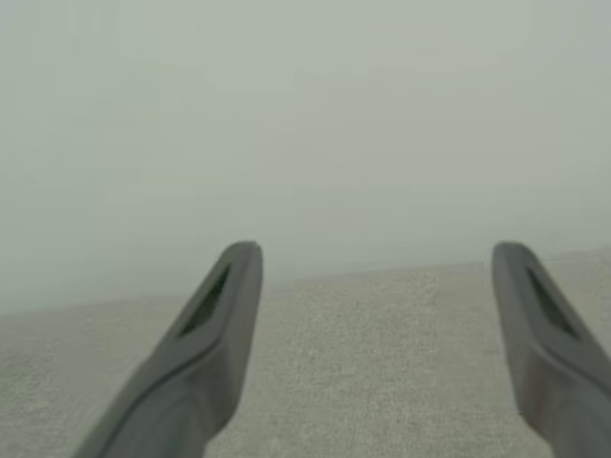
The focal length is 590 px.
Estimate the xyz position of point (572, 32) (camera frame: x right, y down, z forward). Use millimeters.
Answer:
(237, -175, 492)

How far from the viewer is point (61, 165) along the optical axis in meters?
0.680

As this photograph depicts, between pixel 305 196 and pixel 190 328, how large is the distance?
1.747 ft

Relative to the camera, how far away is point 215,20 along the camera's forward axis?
0.570 meters

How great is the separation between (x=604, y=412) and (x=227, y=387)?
0.171 feet

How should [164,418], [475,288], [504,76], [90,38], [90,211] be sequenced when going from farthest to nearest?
[90,211]
[90,38]
[504,76]
[475,288]
[164,418]

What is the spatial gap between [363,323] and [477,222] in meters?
0.255

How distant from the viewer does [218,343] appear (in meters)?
0.086

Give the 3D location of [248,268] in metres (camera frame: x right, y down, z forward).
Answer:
(-0.010, 0.007, 0.102)

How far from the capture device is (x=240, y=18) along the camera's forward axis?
1.848ft

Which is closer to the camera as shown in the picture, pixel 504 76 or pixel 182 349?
pixel 182 349

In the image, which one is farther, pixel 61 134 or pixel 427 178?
pixel 61 134

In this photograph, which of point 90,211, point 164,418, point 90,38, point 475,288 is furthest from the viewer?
point 90,211

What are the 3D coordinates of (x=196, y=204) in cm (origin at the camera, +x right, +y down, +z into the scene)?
(-11.8, -2.7, 65.7)

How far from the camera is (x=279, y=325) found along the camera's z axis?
408 mm

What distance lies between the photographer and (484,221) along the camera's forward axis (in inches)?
22.91

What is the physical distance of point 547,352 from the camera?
0.259ft

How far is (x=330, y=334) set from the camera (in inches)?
14.85

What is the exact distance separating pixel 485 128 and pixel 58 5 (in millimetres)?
442

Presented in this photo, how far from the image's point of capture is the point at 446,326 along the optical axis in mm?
354

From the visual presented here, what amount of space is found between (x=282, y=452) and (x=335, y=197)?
357mm

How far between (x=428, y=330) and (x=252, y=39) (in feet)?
1.145

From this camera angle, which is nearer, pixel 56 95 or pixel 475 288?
pixel 475 288
